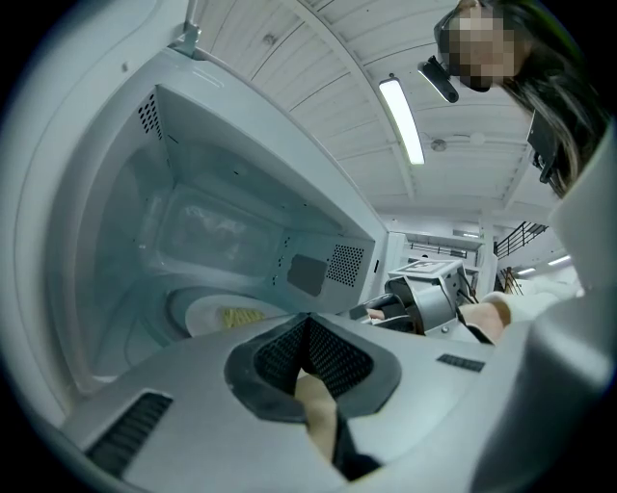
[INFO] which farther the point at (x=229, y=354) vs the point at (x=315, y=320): point at (x=315, y=320)
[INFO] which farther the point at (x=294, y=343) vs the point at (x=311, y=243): point at (x=311, y=243)
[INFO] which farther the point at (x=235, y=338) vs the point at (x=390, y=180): point at (x=390, y=180)
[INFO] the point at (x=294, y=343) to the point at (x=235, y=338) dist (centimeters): 4
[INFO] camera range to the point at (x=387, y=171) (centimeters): 232
